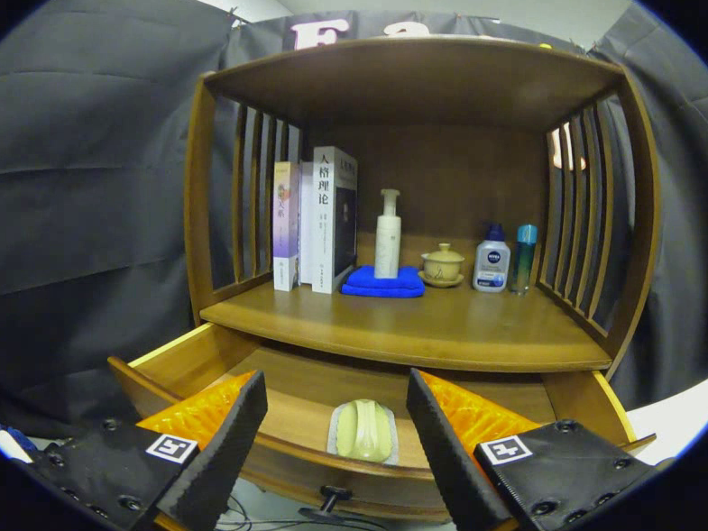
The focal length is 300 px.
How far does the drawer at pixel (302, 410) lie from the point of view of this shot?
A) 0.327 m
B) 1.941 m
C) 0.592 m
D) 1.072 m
A
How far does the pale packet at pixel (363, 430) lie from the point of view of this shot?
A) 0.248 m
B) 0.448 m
A
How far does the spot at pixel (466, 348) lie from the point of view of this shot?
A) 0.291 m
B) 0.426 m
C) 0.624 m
A
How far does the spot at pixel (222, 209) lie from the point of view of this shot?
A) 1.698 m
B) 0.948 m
B
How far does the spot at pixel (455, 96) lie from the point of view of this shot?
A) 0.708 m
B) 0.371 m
B
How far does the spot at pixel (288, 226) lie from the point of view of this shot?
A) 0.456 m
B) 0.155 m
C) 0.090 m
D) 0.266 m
A
